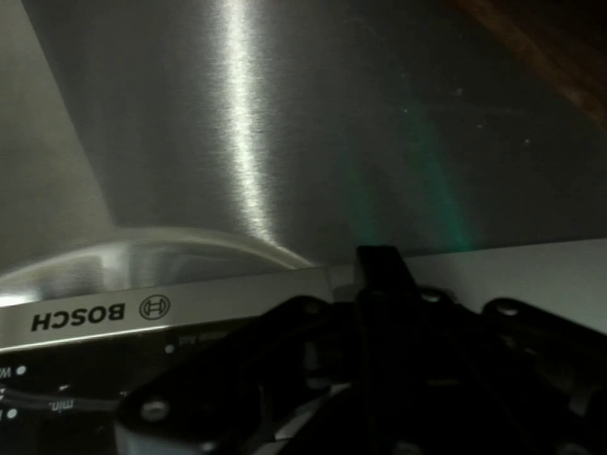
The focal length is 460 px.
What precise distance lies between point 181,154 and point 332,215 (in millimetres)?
104

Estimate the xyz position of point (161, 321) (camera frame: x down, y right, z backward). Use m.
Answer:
(0.036, -0.054, -0.174)

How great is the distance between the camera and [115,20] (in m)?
0.440

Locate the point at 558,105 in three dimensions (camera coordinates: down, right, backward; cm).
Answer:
(-8.3, 17.3, -32.1)

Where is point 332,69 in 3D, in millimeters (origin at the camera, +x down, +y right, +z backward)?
(-122, 23, -361)

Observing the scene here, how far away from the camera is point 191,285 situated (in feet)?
0.611

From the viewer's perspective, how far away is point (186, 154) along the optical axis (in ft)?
0.912

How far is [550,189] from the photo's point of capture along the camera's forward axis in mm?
255

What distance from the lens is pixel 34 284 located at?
204mm

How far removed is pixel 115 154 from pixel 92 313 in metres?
0.132

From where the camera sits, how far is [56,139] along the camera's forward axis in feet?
0.950

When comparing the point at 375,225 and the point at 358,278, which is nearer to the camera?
the point at 358,278

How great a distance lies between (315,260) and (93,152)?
0.159 meters

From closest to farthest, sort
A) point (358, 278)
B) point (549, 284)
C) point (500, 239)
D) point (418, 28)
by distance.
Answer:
point (358, 278)
point (549, 284)
point (500, 239)
point (418, 28)

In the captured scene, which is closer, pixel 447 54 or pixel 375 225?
pixel 375 225

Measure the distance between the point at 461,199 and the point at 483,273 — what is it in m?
0.061

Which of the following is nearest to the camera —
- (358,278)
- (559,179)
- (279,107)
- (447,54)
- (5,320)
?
(358,278)

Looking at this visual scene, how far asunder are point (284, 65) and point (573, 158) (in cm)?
21.3

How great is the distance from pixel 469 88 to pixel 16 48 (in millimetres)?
374

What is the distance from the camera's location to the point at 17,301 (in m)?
0.197

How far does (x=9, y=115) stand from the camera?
1.021 ft

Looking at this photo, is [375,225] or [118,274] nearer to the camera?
[118,274]

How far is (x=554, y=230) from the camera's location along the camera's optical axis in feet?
0.761
